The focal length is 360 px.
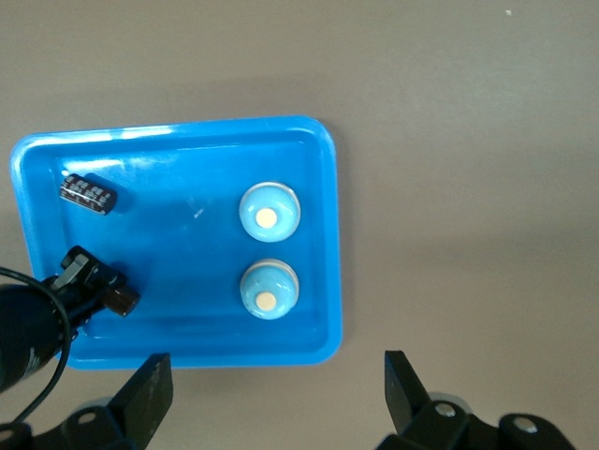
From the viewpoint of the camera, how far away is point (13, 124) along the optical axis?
391 millimetres

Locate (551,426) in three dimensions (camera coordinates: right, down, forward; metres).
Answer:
(0.067, 0.054, 0.096)

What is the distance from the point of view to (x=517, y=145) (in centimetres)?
37.0

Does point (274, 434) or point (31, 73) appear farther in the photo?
point (274, 434)

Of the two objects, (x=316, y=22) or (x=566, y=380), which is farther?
(x=566, y=380)

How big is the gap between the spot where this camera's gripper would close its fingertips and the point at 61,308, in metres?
0.239

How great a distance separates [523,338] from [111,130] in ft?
1.635

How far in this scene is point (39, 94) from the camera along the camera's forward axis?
0.383 metres

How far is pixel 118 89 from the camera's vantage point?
378 millimetres

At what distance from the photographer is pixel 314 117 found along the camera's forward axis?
1.227 ft

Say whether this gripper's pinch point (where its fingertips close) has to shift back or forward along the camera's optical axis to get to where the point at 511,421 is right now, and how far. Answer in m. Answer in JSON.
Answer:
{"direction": "back", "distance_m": 0.066}

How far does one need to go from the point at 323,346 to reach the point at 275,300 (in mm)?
77

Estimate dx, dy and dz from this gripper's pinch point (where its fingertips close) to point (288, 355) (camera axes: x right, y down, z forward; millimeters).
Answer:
(-4, 82, 233)

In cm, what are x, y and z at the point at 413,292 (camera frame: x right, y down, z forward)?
(12.5, 7.4, 40.7)

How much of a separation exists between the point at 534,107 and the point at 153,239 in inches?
16.77

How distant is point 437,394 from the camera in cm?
43.1

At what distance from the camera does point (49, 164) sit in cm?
38.8

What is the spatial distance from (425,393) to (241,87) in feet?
1.109

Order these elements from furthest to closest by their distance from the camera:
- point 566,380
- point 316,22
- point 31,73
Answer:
point 566,380 → point 31,73 → point 316,22

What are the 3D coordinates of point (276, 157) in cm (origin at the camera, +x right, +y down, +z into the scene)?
(-2.7, -7.3, 38.1)

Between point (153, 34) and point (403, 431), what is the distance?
0.409m

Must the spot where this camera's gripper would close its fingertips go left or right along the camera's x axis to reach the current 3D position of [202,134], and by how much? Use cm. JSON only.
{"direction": "left", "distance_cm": 8.5}

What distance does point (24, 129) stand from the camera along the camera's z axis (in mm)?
391

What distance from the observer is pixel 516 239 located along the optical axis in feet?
1.278

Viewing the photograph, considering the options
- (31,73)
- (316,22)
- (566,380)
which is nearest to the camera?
(316,22)

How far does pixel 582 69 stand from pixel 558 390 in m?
0.355

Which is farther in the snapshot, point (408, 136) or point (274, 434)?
point (274, 434)
